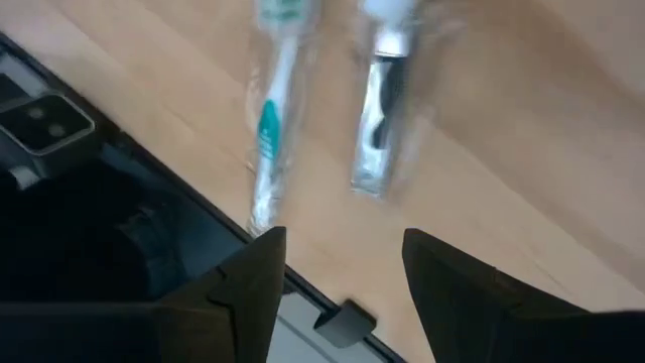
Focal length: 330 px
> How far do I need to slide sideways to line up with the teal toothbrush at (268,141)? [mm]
Around 36 mm to the left.
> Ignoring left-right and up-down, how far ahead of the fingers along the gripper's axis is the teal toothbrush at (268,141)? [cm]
Estimated 6.6 cm.
